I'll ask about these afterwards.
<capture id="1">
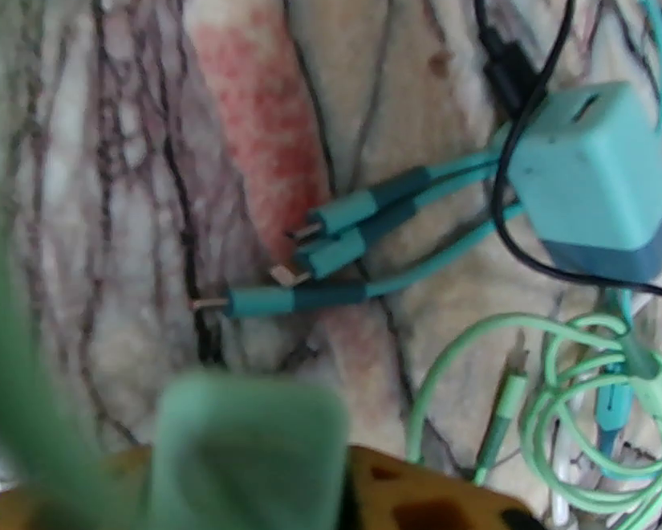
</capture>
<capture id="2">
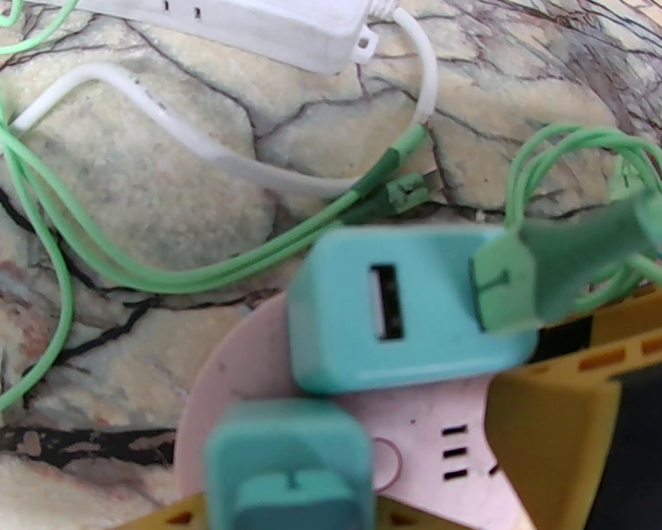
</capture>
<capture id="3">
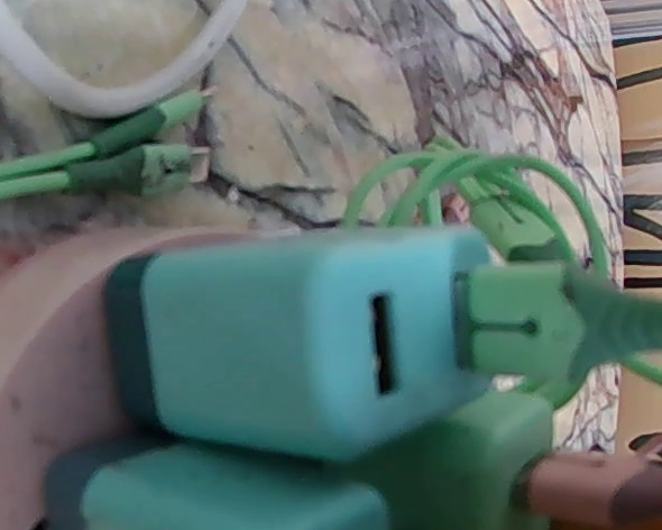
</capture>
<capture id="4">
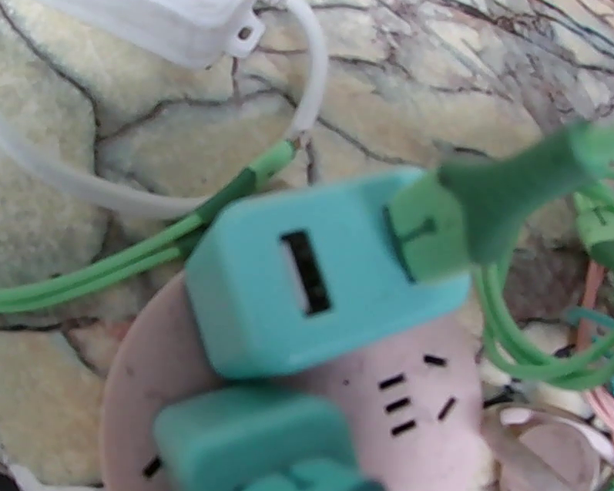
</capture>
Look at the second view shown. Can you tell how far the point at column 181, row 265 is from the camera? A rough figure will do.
About 0.14 m
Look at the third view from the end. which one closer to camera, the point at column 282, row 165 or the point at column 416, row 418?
The point at column 416, row 418
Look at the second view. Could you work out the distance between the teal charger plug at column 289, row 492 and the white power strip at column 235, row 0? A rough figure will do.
About 0.14 m
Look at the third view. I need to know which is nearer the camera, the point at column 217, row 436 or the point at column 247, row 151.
The point at column 217, row 436
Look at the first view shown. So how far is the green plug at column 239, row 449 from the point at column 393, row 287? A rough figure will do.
About 0.07 m
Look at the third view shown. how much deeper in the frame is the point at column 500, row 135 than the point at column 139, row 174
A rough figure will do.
About 0.21 m
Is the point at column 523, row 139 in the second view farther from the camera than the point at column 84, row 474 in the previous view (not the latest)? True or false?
True
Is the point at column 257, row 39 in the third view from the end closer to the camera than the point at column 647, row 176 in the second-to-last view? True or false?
True
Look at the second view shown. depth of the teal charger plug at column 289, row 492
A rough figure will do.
About 0.06 m
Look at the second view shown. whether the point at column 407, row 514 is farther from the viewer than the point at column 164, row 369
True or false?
False
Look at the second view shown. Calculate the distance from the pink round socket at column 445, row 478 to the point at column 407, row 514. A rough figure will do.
About 0.04 m
